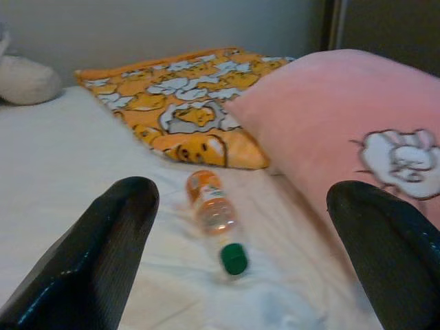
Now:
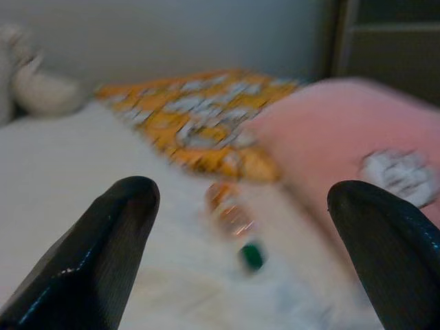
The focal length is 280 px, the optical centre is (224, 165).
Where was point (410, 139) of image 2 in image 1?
[417, 114]
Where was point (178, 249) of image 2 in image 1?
[154, 249]
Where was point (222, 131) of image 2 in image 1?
[208, 112]
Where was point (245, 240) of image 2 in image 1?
[228, 237]
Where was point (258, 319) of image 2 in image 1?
out of view
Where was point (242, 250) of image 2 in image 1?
[225, 248]
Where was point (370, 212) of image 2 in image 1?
on the gripper
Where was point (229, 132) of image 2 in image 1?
[216, 113]
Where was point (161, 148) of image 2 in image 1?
[143, 133]
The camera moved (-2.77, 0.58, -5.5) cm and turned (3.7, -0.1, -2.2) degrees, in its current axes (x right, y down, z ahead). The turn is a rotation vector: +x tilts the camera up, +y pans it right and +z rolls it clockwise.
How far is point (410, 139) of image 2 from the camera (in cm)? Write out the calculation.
In image 1: (417, 114)
Lens distortion: small
Corrected for the turn = (417, 114) rotated by (-3.7, 0.1, 2.2) degrees = (417, 140)
Parallax in x = 417 - 410 = 7 px, too small to triangulate
Depth by eye ≈ 36.0 cm
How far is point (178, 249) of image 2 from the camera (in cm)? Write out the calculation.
In image 1: (154, 249)
Lens distortion: small
Corrected for the turn = (154, 249) rotated by (-3.7, 0.1, 2.2) degrees = (149, 266)
Parallax in x = 149 - 178 = -29 px
Pixels from centre = 149 - 224 = -75 px
Depth = (focal length × move right - pixels from centre × move ahead) / parallax = (280 × (-2.77) - (-75) × (-5.5)) / (-29) = (-775.6 - 412.5) / (-29) = -1188.1 / (-29) = 41.0 cm
